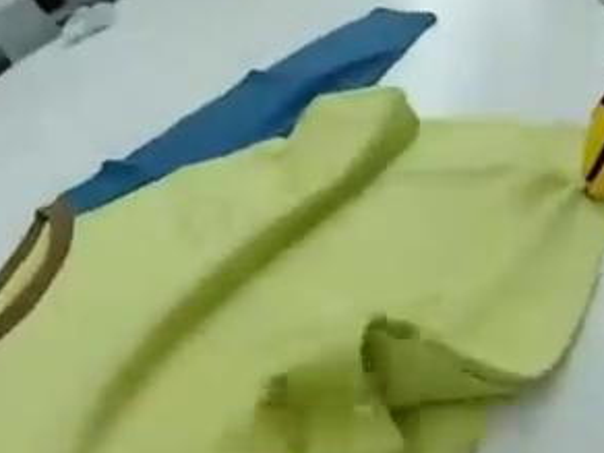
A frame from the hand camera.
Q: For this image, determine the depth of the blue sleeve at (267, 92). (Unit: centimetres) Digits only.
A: 36.0
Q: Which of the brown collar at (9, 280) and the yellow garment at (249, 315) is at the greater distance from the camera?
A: brown collar
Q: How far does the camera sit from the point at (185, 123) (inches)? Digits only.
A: 13.9
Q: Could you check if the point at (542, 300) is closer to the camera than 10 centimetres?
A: nope
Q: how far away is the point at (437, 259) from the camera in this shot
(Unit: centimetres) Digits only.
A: 20.2
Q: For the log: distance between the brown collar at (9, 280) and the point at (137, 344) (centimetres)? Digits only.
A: 13.5
